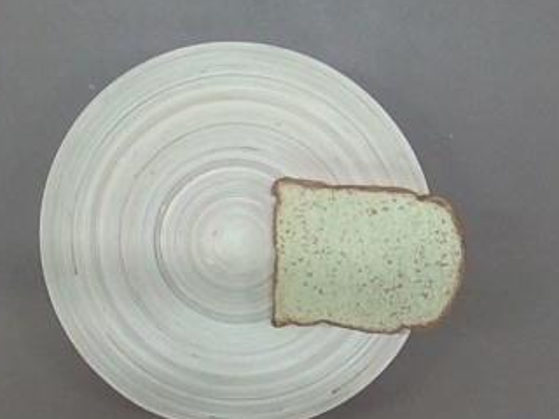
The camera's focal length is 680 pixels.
<question>If you counted objects on each side of the photo's vertical midline, which side's count, left or right, would leave out the plate at x=158, y=194?</question>
<answer>Right</answer>
<question>If the photo were flipped horizontally, which side would the plate at x=158, y=194 be on, right or left?</question>
<answer>Right</answer>
